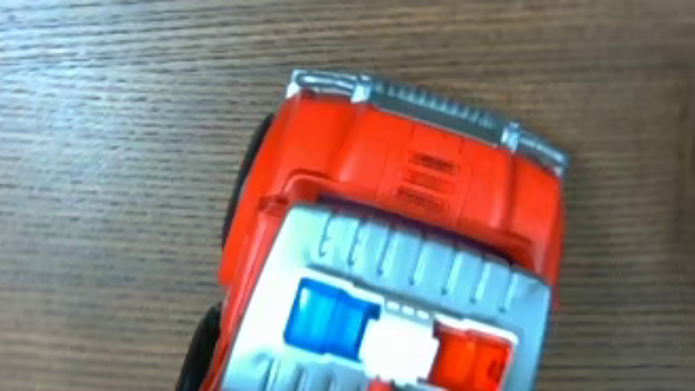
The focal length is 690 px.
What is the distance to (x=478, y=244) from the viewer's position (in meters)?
0.107

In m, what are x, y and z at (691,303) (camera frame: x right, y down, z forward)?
(0.079, 0.025, 0.158)

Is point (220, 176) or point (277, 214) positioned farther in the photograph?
point (220, 176)

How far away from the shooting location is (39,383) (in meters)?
0.165

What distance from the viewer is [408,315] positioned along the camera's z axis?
0.087 metres

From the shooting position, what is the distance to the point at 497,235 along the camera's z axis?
107 mm

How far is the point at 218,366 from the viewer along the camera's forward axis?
96mm

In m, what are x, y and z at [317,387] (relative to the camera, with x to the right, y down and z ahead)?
(-0.004, 0.026, 0.091)

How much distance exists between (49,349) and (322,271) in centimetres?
10.4

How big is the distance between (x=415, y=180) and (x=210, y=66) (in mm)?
68

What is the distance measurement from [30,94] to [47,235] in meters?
0.033

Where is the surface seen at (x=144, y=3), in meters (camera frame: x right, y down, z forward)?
(-0.046, -0.043, 0.154)

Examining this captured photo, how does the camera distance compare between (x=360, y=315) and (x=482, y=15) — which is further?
(x=482, y=15)

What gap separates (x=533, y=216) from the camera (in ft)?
0.364

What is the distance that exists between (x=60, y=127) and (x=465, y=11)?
0.096 meters

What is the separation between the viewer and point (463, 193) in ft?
0.356

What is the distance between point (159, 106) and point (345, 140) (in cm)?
6.4

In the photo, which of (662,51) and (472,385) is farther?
(662,51)

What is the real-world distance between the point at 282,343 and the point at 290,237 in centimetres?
1.4

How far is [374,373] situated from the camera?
8.9cm

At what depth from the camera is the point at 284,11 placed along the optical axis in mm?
153
